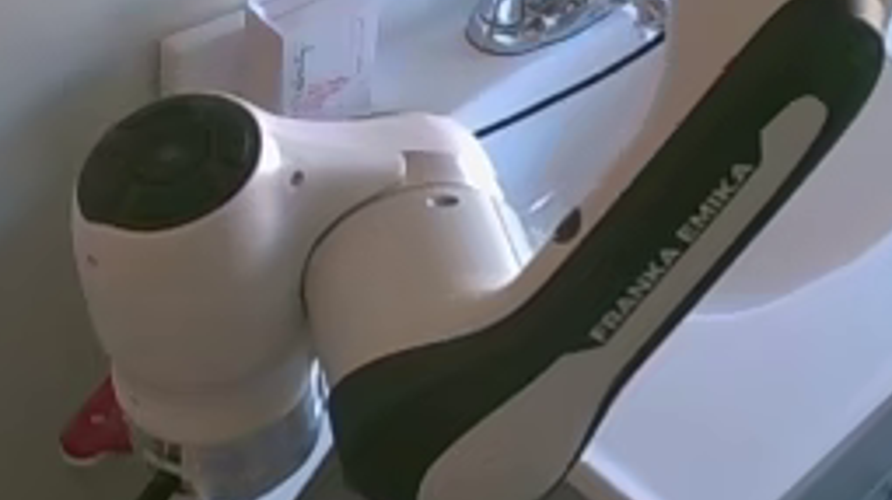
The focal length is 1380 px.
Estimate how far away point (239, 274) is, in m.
0.516
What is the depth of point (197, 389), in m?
0.552
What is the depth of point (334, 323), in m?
0.534
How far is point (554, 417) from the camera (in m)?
0.500
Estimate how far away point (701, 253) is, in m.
0.485
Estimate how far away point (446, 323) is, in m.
0.502
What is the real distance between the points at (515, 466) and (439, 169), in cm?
12.8
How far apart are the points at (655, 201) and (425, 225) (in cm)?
10.9
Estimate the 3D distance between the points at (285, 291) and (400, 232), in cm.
5.2
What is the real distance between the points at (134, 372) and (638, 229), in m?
0.220
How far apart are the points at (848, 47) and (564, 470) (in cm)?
18.9
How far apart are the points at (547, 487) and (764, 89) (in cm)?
17.4
